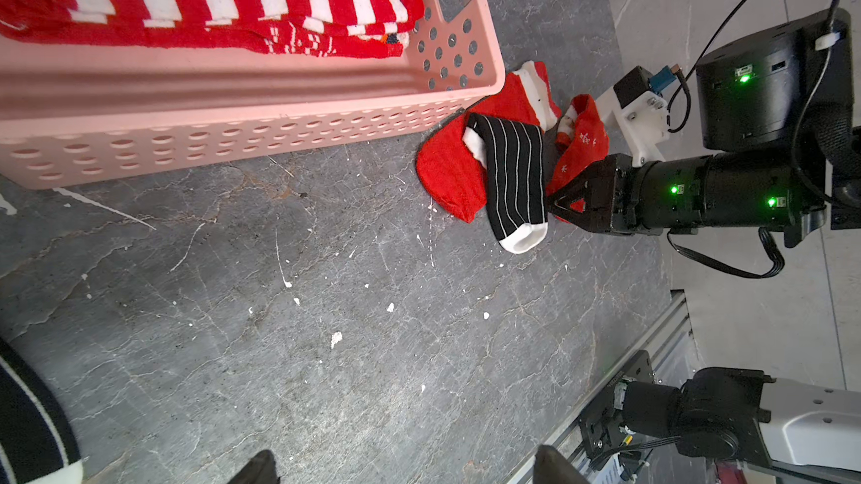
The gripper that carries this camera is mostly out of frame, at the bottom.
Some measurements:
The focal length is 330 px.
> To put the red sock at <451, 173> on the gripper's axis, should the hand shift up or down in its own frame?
up
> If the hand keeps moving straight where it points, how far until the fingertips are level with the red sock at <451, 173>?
about 261 mm
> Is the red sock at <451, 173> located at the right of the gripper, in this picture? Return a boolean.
true
